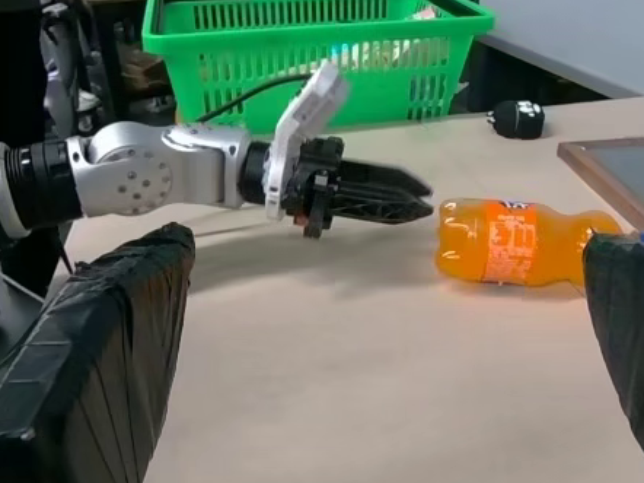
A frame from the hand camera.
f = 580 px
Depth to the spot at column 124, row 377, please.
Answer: about 7.2 cm
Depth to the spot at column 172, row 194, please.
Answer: about 40.8 cm
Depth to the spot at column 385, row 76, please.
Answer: about 66.1 cm
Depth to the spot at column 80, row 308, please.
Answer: about 7.1 cm
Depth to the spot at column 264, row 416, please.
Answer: about 32.6 cm
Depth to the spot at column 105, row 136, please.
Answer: about 38.7 cm
